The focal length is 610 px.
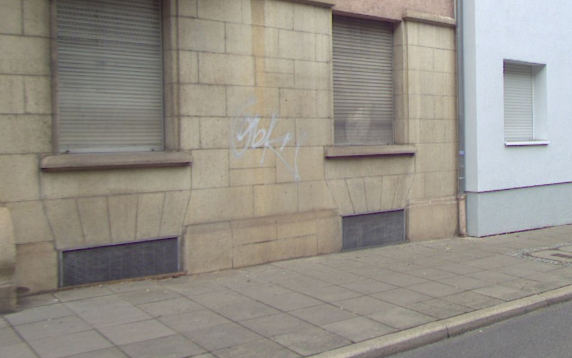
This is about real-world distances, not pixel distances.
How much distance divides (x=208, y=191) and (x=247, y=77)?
1.44 metres

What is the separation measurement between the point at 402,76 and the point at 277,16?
8.02ft

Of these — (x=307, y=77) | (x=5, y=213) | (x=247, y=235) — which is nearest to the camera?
(x=5, y=213)

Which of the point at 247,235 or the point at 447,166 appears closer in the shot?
the point at 247,235

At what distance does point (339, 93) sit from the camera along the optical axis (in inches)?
345

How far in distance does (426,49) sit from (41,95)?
5682mm

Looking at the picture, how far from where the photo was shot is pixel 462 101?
967 cm

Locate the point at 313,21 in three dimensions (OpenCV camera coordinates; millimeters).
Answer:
(385, -2066, 8146)

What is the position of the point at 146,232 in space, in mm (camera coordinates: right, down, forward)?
(-1512, 563, 6934)

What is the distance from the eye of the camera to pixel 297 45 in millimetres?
7976

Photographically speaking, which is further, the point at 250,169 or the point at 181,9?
the point at 250,169

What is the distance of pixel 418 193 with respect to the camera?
9392mm

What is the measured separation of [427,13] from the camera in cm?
923

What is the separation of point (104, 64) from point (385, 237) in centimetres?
461

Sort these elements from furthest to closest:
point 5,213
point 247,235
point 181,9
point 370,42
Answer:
point 370,42 → point 247,235 → point 181,9 → point 5,213

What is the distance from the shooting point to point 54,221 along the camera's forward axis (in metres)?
6.38

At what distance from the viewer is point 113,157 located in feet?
21.7

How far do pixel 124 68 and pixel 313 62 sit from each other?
2480 mm

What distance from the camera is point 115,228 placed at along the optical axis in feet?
22.2

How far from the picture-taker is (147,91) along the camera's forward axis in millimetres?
7178

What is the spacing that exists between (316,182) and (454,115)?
10.1ft

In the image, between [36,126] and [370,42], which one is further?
[370,42]

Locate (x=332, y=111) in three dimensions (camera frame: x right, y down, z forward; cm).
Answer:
(66, -90, 838)
